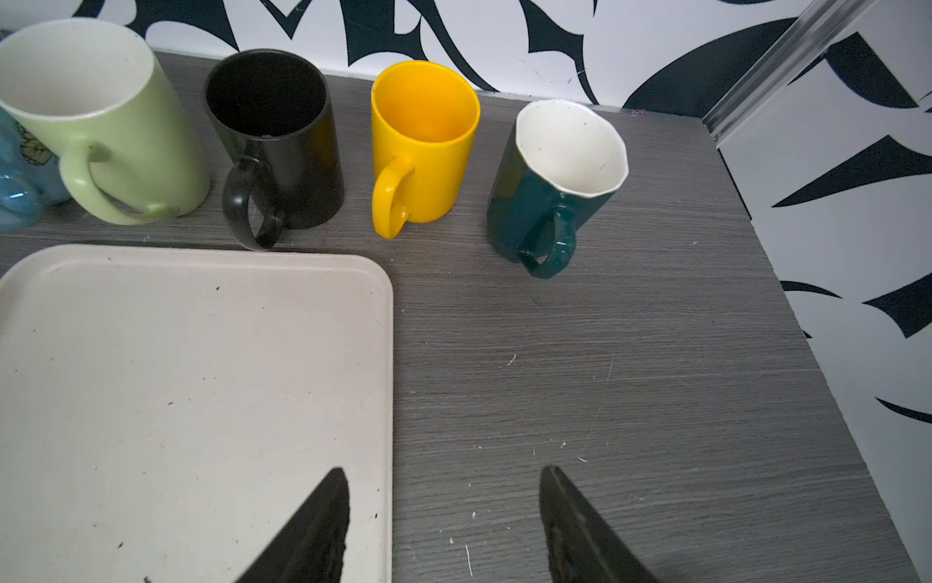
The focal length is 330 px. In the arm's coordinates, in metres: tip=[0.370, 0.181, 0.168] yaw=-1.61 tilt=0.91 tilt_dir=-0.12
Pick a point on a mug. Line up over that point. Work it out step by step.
Mug: at (425, 102)
Spot straight below the gripper: (419, 466)
Offset right in the picture ≈ -0.005 m
Offset up in the picture ≈ 0.256 m
Picture right, in the arm's axes = (cos(yaw), sin(yaw)) = (cos(-1.61), sin(-1.61)) = (-0.039, -0.999)
Picture up, in the arm's axes = (-sin(yaw), cos(yaw)) = (0.999, -0.039)
Move = offset right × picture right + offset up × picture up = -0.005 × (-0.039, -0.999) + 0.256 × (0.999, -0.039) = (0.256, -0.005) m
Goal = tip + move = (0.370, 0.181) + (0.256, -0.005) = (0.626, 0.176) m
Distance to move = √(0.256² + (-0.005)²) = 0.256 m
Lined up to begin with (within 0.02 m)? 0.256 ≥ 0.02, so no
